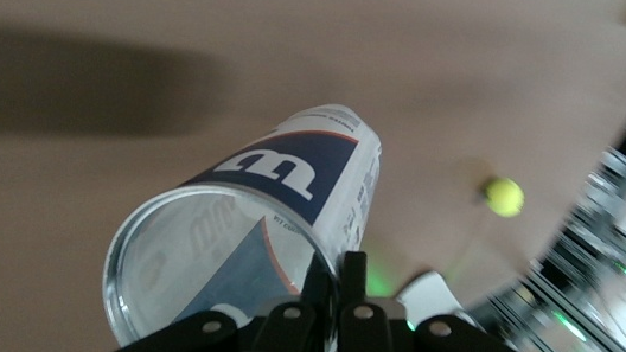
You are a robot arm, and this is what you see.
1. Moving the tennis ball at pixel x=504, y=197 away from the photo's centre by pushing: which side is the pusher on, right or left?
left
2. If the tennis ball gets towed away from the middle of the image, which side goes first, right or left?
right
